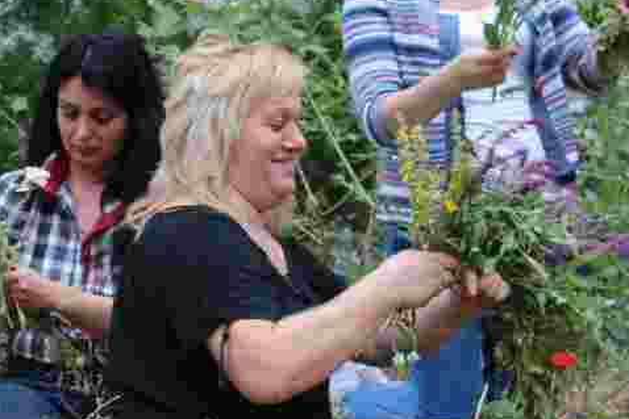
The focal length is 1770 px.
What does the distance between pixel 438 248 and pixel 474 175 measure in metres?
0.14

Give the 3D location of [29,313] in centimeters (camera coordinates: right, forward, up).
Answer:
(-59, 362, -21)

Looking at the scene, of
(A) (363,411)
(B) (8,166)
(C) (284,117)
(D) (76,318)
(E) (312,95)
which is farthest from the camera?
(B) (8,166)

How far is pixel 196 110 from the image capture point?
2893 millimetres

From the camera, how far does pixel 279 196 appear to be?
2.93 meters

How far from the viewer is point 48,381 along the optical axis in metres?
3.66

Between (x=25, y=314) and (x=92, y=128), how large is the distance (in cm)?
42

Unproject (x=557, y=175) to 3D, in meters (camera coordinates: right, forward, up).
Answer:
(0.49, 3.60, 0.07)

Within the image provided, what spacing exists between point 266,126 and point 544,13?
36.1 inches

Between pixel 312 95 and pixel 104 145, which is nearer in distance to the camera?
pixel 104 145

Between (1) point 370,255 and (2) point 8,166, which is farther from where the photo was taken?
(2) point 8,166

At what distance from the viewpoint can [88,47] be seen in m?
3.69

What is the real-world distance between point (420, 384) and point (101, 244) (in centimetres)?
73

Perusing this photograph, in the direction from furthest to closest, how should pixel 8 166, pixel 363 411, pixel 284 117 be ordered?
pixel 8 166 → pixel 363 411 → pixel 284 117

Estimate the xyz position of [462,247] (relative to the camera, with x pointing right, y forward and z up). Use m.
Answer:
(0.24, 2.84, -0.06)

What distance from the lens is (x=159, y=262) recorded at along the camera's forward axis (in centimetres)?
279

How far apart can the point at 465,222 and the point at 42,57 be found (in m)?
6.84

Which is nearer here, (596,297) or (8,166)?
(596,297)

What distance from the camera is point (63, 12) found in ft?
30.3

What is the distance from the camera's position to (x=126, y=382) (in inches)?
114

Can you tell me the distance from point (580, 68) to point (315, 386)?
103 cm

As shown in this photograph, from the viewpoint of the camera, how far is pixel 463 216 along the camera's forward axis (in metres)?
2.83

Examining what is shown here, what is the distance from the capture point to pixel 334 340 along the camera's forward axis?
8.74 ft
